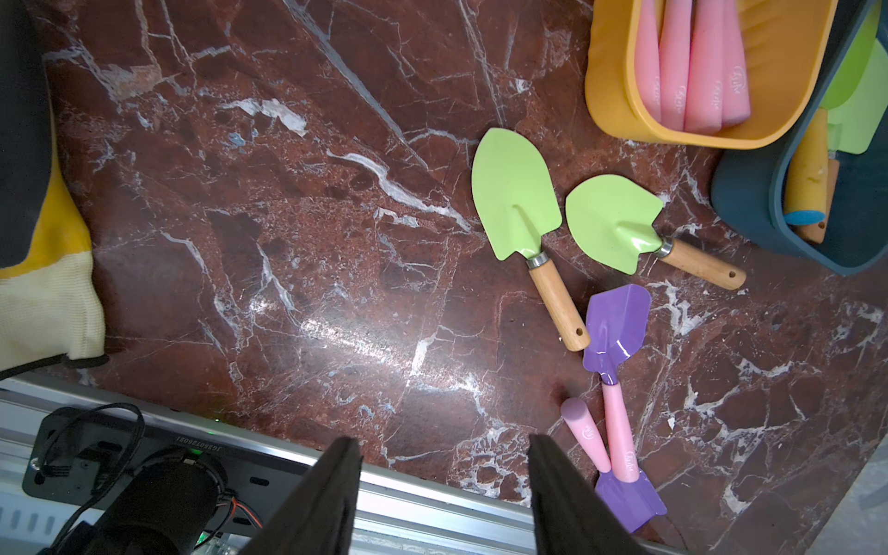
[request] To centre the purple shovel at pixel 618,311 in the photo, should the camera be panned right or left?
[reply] Right
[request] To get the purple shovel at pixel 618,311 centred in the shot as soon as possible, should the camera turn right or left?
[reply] Right
